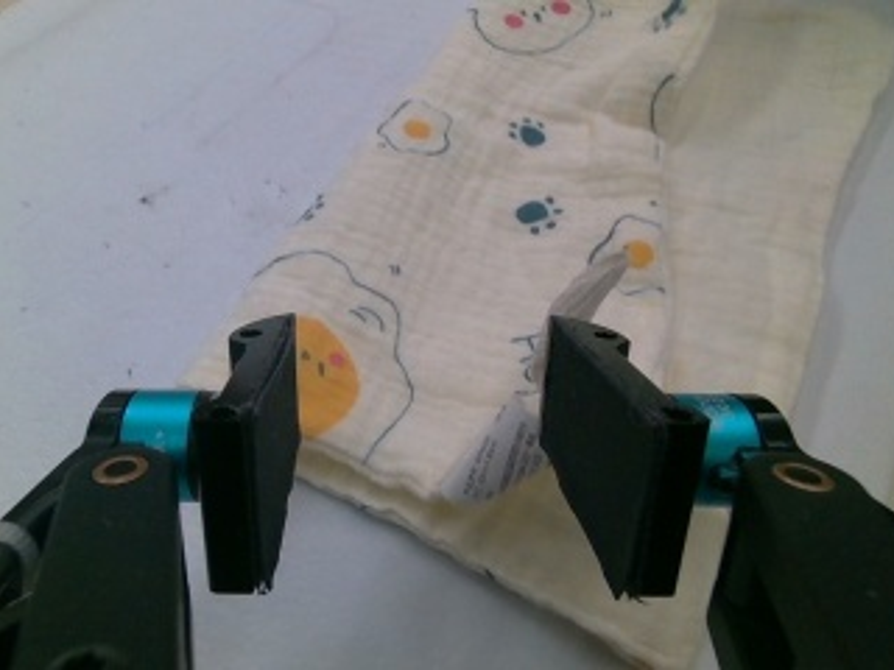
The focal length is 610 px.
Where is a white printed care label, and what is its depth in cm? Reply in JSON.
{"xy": [504, 456], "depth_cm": 13.7}
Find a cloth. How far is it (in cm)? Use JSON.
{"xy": [518, 177], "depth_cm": 21.7}
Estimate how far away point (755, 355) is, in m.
0.172
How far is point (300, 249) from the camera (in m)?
0.190
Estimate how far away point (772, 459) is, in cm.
7.0
